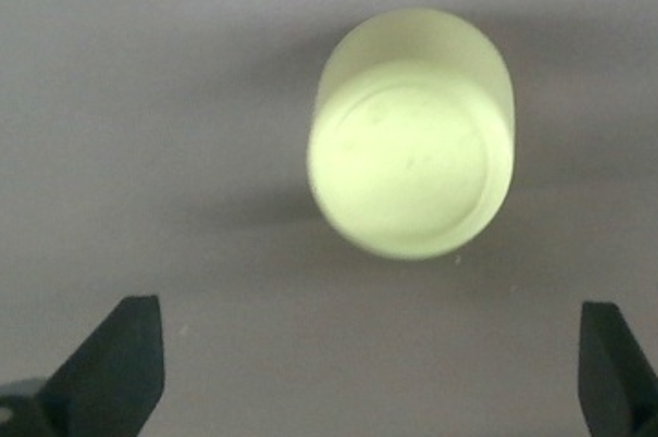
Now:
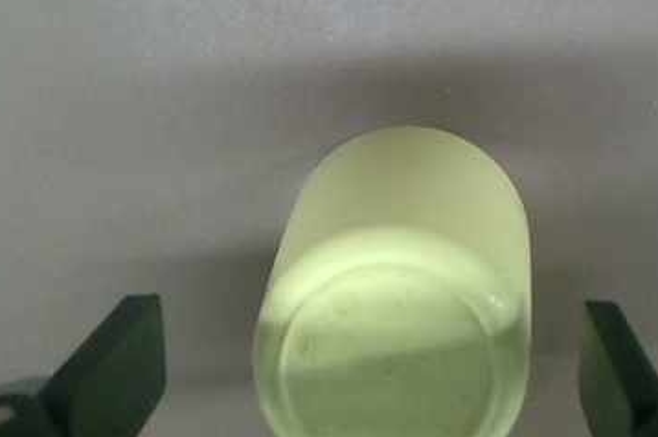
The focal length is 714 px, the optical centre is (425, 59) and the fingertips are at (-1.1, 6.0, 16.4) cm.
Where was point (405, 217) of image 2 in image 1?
[416, 55]
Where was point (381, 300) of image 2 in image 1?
[403, 111]
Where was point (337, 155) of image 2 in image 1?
[354, 32]
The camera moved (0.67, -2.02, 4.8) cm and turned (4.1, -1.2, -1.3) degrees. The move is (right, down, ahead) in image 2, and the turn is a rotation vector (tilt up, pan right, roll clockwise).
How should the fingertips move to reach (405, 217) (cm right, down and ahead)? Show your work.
In image 1: (416, 55)
Lens distortion: small
Corrected for the turn = (416, 55) rotated by (-4.1, 1.2, 1.3) degrees = (430, 106)
Shift in y = 106 - 217 = -111 px
Pixels from centre = 106 - 59 = 47 px
Depth = (focal length * move down - pixels from centre * move ahead) / shift = (714 * (-2.02) - 47 * 4.8) / (-111) = (-1442.28 - 225.6) / (-111) = -1667.88 / (-111) = 15.0 cm
Right of the camera = (x - centre x) * depth / focal length = (405 - 425) * 15.0 / 714 = -0.4 cm
Down from the camera = (y - centre y) * depth / focal length = (217 - 59) * 15.0 / 714 = 3.3 cm
From the fingertips = (right, down, depth) - fingertips = (-0.4, 3.3, 15.0) - (-1.1, 6.0, 16.4) = (0.7, -2.7, -1.4) cm
Between the fingers? no
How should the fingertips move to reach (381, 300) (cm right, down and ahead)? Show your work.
In image 1: (403, 111)
Lens distortion: small
Corrected for the turn = (403, 111) rotated by (-4.1, 1.2, 1.3) degrees = (416, 162)
Shift in y = 162 - 300 = -138 px
Pixels from centre = 162 - 59 = 103 px
Depth = (focal length * move down - pixels from centre * move ahead) / shift = (714 * (-2.02) - 103 * 4.8) / (-138) = (-1442.28 - 494.4) / (-138) = -1936.68 / (-138) = 14.0 cm
Right of the camera = (x - centre x) * depth / focal length = (381 - 425) * 14.0 / 714 = -0.9 cm
Down from the camera = (y - centre y) * depth / focal length = (300 - 59) * 14.0 / 714 = 4.7 cm
From the fingertips = (right, down, depth) - fingertips = (-0.9, 4.7, 14.0) - (-1.1, 6.0, 16.4) = (0.2, -1.3, -2.4) cm
Between the fingers? maybe
